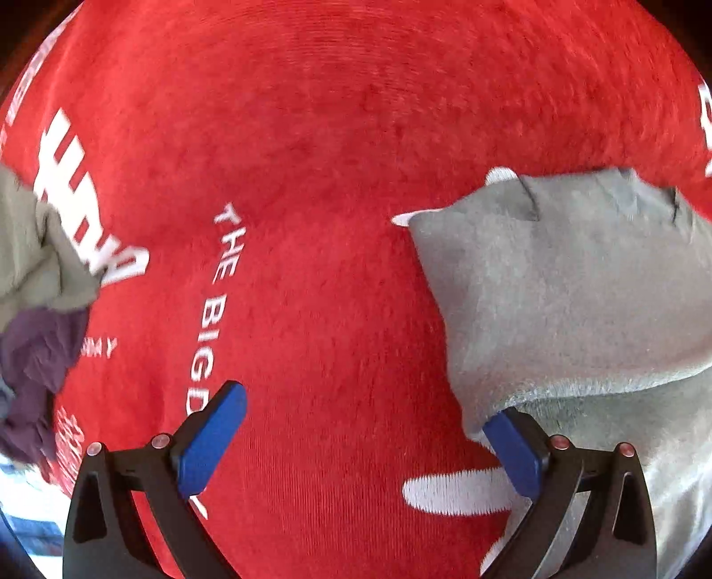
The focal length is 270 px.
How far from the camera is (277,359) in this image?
0.178 meters

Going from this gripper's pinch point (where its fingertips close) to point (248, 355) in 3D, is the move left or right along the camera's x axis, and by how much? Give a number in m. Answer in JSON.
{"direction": "left", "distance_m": 0.078}

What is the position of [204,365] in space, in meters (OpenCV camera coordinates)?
(-0.124, 0.055, 0.197)

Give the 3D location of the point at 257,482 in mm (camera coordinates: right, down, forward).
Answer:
(-62, 116, 138)

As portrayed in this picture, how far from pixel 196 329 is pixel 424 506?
0.739 ft

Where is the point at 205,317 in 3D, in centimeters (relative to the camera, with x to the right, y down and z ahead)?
(-13.4, 1.7, 21.9)

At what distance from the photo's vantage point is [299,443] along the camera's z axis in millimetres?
145

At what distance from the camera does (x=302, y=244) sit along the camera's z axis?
0.217 meters

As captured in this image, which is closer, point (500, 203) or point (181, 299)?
point (500, 203)

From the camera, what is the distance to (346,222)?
8.36 inches

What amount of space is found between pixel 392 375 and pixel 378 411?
0.022 m

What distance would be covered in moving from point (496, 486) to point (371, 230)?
0.622 feet

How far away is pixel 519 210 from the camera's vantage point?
0.149 meters

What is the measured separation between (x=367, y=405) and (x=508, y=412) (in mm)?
82

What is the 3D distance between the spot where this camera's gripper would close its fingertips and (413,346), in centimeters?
4.3

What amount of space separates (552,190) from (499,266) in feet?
0.282

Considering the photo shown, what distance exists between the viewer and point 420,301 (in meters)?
0.168

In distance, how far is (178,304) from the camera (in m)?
0.240

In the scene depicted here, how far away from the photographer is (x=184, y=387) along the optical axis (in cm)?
19.7

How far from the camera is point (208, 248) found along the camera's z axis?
25.6 cm

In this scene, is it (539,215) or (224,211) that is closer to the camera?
(539,215)

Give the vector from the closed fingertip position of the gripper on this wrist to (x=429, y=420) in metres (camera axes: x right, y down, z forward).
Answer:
(0.040, 0.030, 0.002)

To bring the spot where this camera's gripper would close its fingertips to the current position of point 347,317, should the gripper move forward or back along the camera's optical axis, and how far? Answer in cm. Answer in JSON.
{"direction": "forward", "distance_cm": 4.6}

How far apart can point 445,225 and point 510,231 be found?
0.043 metres

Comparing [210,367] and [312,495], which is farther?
[210,367]
